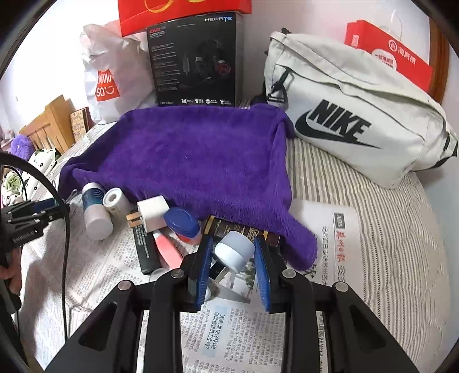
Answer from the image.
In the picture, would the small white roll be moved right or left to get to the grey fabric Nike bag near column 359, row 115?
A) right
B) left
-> A
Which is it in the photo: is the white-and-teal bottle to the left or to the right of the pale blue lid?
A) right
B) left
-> B
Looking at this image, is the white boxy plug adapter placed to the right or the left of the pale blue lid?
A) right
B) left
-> B
